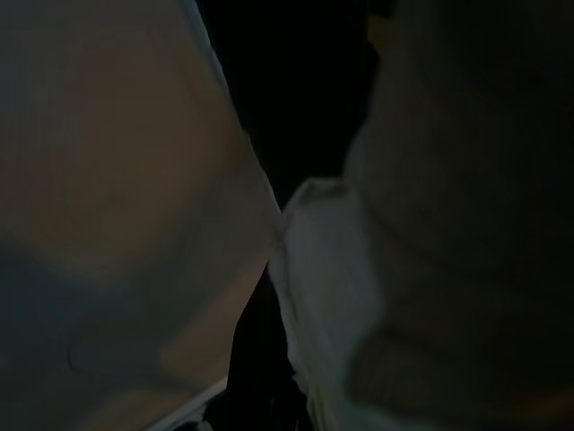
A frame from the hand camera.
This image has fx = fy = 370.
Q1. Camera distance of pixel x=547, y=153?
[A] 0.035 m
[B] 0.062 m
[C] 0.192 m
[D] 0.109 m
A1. D

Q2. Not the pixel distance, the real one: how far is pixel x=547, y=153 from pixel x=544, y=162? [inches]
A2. 0.1 in

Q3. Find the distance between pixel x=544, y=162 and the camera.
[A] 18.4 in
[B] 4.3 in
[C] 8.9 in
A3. B

